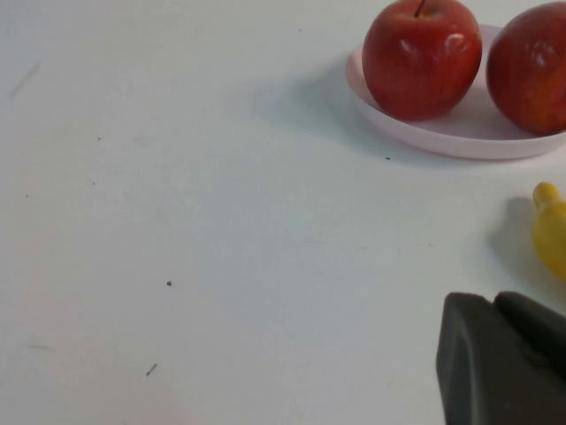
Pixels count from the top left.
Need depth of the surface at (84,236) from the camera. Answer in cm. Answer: The depth is 31.6 centimetres.
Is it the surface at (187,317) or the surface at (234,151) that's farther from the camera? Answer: I'd go with the surface at (234,151).
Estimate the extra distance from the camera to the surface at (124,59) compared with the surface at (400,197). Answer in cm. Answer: Estimated 16.1 centimetres.
